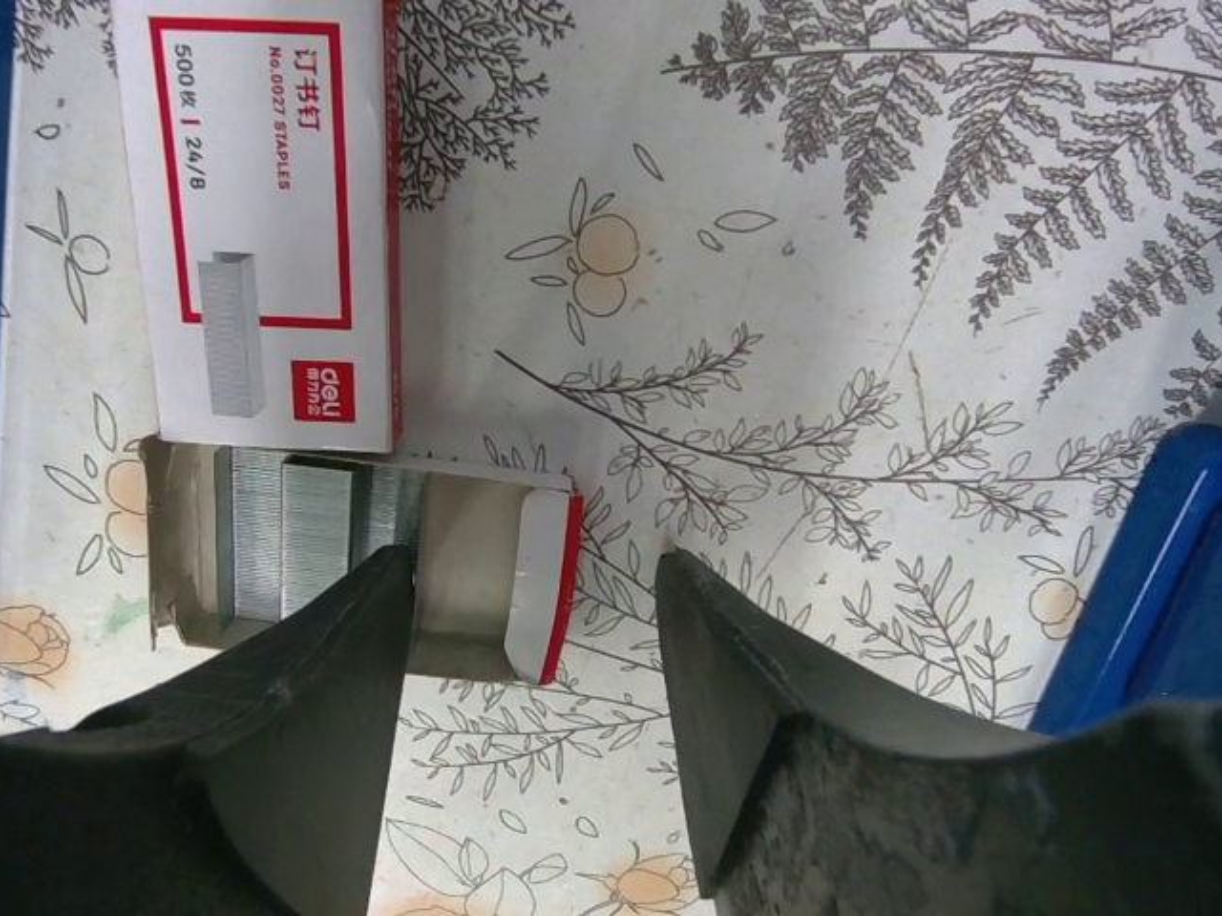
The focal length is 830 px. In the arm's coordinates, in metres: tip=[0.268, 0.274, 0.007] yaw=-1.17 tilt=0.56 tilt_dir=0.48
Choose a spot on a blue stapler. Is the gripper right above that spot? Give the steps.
Blue stapler: pixel (1207, 624)
Spot straight below the gripper: (534, 568)
Offset right in the image ≈ 0.112 m
Offset up in the image ≈ -0.003 m
Image right, in the arm's axes = (cos(yaw), sin(yaw)) = (cos(-1.17), sin(-1.17)) = (0.390, -0.921)
Image up, in the arm's axes = (-sin(yaw), cos(yaw)) = (0.921, 0.390)
Move = offset right * image right + offset up * image up = 0.112 * (0.390, -0.921) + (-0.003) * (0.921, 0.390) = (0.041, -0.104) m
Target = tip + move = (0.268, 0.274) + (0.041, -0.104) = (0.309, 0.170) m
Distance to move = sqrt(0.041^2 + (-0.104)^2) = 0.112 m
Lined up (within 0.02 m)? 0.112 >= 0.02, so no
